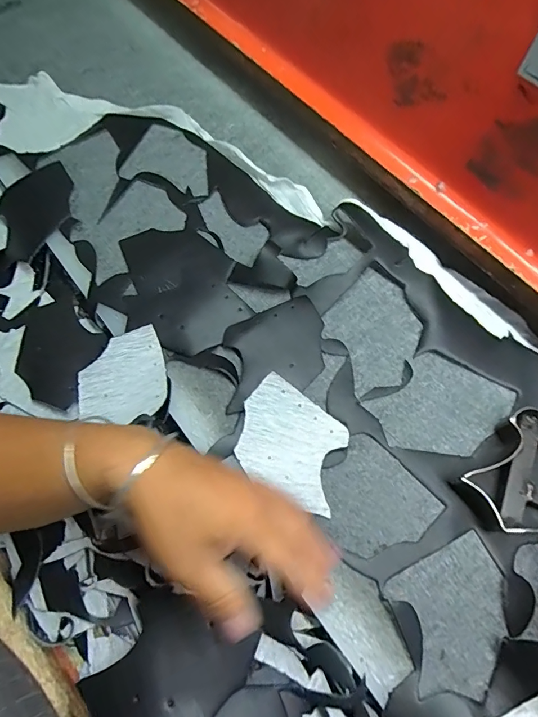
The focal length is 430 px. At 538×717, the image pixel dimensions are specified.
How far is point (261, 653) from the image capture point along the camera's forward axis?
1.156ft

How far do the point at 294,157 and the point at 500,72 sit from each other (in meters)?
0.263

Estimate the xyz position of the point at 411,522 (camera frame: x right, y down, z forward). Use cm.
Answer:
(12.5, 14.5, 38.4)

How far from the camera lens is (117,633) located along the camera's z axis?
1.169 ft

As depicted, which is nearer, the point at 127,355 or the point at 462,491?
the point at 462,491

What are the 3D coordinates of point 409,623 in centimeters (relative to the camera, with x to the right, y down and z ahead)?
(11.4, 21.4, 35.1)

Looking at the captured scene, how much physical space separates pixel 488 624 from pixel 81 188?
601 mm

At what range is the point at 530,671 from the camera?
322 millimetres

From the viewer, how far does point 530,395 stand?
16.78 inches

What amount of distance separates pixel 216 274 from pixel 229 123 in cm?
23.5

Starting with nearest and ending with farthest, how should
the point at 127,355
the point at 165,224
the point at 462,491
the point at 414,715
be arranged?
1. the point at 414,715
2. the point at 462,491
3. the point at 127,355
4. the point at 165,224

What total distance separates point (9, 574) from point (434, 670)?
356 millimetres

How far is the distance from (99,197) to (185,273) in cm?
14.8

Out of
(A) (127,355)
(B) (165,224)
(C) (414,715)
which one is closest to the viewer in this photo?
(C) (414,715)

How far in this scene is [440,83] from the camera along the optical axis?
0.375 metres

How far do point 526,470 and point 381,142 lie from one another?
0.345 meters

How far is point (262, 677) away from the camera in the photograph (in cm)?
35.0

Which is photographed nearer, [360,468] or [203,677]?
[203,677]

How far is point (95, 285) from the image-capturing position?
18.38 inches

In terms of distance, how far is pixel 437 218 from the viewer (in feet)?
1.453

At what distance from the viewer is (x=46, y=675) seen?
33.0cm

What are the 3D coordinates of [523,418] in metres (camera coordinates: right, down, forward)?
(0.232, 0.055, 0.397)
